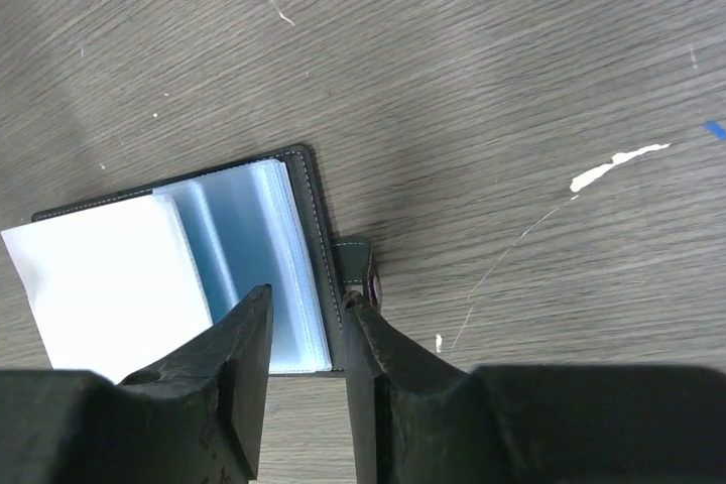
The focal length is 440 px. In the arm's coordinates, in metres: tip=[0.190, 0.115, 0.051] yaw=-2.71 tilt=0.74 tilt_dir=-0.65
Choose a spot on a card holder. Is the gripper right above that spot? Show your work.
Card holder: at (342, 261)
Spot straight below the gripper: (342, 270)
Error right in the image ≈ -0.001 m
Error up in the image ≈ 0.004 m
Image right, in the arm's axes = (cos(yaw), sin(yaw)) = (cos(-2.71), sin(-2.71)) = (-0.908, -0.418)
Image up, in the arm's axes = (-sin(yaw), cos(yaw)) = (0.418, -0.908)
Move = error right × image right + error up × image up = -0.001 × (-0.908, -0.418) + 0.004 × (0.418, -0.908) = (0.003, -0.003) m
Target = tip + move = (0.190, 0.115) + (0.003, -0.003) = (0.193, 0.112) m
Distance to move = √(0.003² + (-0.003)²) = 0.004 m
Lined up (within 0.02 m)? 0.004 < 0.02, so yes
